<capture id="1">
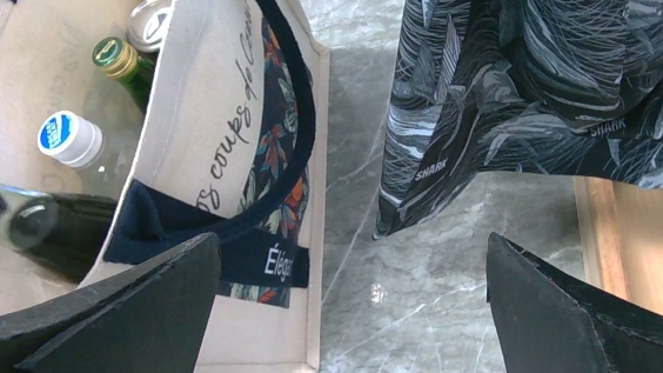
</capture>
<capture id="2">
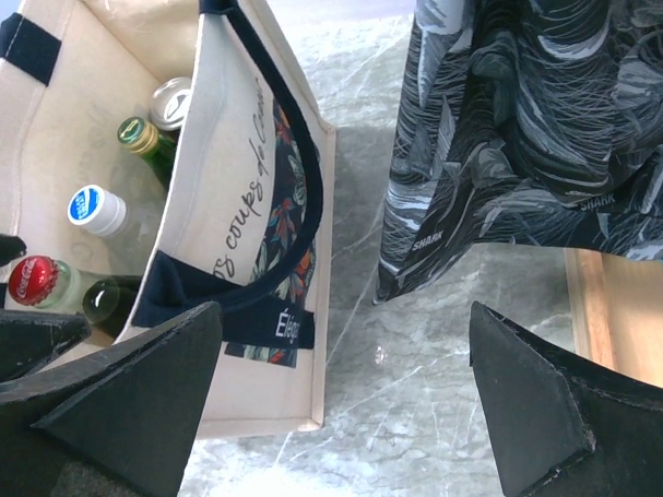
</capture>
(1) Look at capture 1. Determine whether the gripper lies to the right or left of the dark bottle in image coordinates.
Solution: Right
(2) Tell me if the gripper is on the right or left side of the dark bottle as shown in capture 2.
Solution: Right
